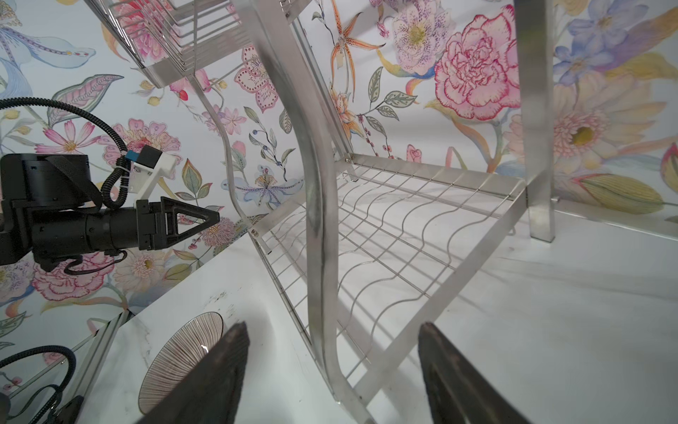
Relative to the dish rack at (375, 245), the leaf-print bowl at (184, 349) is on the left in the image.
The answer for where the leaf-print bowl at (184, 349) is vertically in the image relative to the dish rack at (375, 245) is down.
